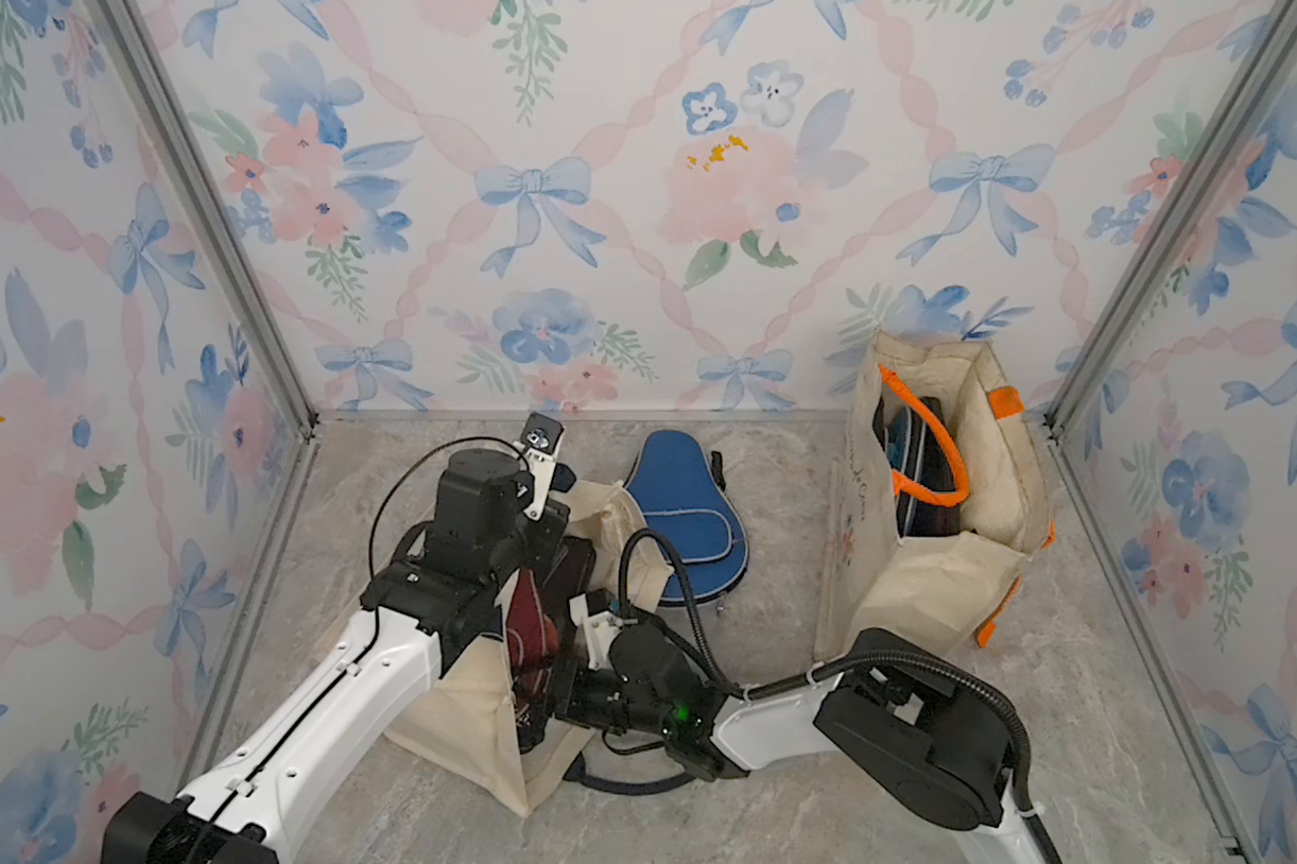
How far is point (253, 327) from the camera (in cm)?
109.4
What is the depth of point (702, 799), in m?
0.872
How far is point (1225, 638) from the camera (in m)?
0.930
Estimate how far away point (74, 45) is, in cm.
77.2
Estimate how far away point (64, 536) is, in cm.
73.9
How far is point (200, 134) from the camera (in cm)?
91.8
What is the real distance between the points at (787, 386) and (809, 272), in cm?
20.8
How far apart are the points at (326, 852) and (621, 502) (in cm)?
48.7
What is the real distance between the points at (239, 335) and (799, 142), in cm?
78.3
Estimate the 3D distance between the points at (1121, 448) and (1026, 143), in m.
0.461
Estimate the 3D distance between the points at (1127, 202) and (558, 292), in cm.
73.4
